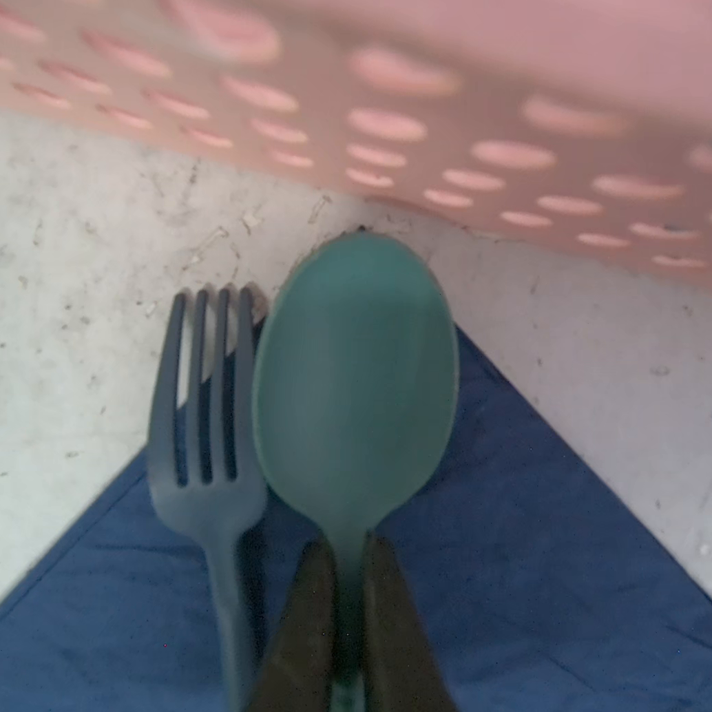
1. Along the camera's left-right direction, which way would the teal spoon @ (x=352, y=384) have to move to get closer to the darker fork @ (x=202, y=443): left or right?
Left
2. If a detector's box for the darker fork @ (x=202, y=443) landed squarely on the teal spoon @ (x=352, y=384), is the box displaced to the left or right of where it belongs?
Right
